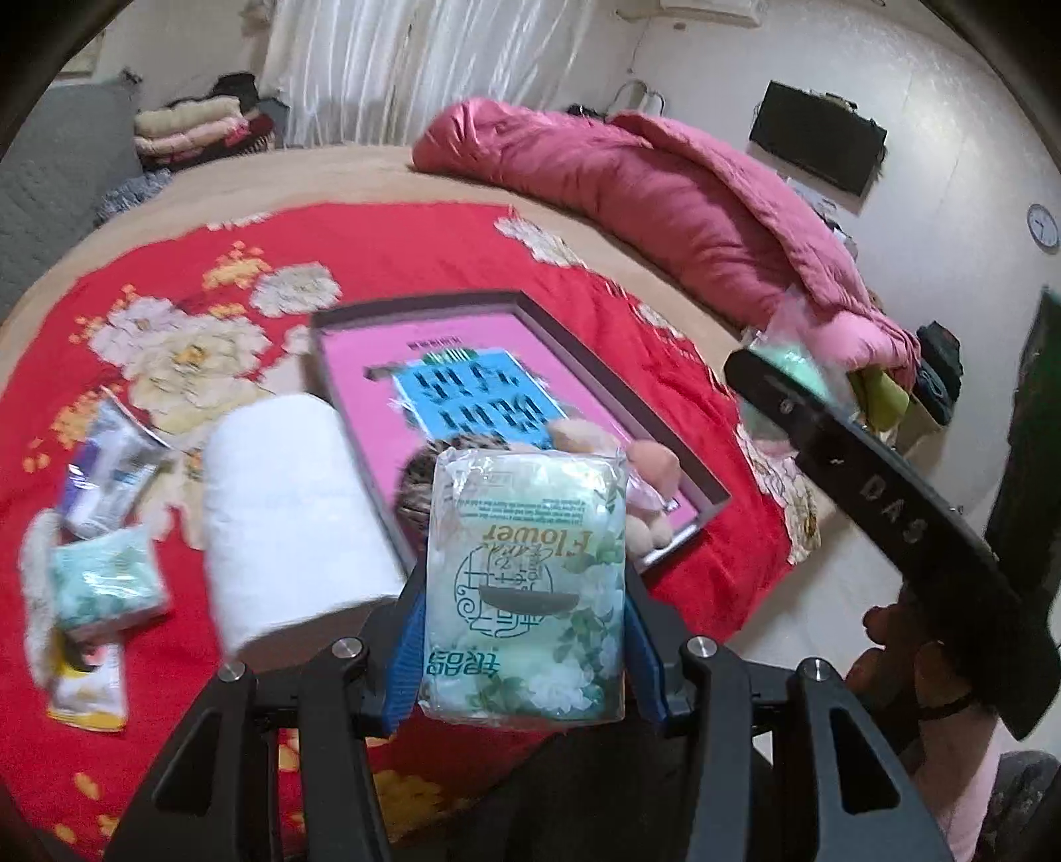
For a person standing opposite the camera and facing it, which side of the paper roll is the green-flowered tissue pack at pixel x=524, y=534 on from their point of view, right or left?

left

If someone at the camera is told to take the rightmost of the two, which do they pick, the paper roll or the green-flowered tissue pack?

the green-flowered tissue pack

